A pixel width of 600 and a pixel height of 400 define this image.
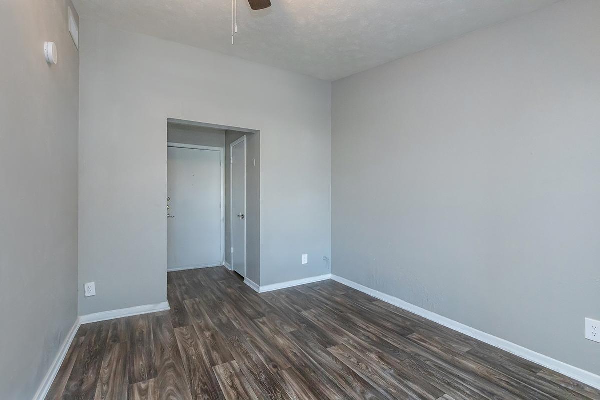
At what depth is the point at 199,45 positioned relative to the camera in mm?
3094

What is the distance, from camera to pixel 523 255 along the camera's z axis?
7.50 feet

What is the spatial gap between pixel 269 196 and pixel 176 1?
2.13m

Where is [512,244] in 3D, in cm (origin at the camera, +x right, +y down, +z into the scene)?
(172, 36, 235)

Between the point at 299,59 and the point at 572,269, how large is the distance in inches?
125

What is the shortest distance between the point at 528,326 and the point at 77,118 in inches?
163

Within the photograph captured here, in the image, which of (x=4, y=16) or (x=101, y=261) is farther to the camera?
(x=101, y=261)

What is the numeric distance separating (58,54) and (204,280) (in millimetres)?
2992

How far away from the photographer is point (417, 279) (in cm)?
303

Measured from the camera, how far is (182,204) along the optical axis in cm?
461

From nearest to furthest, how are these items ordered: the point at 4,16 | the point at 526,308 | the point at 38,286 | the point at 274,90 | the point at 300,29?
the point at 4,16, the point at 38,286, the point at 526,308, the point at 300,29, the point at 274,90

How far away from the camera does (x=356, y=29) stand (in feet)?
8.73

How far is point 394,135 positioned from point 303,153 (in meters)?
1.21

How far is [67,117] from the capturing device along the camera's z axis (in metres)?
2.29

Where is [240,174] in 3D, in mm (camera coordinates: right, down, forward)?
(-871, -368, 4219)

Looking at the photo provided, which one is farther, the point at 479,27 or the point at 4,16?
the point at 479,27

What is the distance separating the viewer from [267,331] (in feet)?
8.60

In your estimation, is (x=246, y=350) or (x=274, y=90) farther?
(x=274, y=90)

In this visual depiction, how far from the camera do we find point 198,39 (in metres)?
2.95

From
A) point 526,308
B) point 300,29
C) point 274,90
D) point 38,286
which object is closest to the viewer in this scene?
point 38,286

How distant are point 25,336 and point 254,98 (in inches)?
116

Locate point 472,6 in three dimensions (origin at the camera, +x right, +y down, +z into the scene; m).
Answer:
(1.33, -1.50, 2.23)

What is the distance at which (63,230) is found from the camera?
2.17 meters
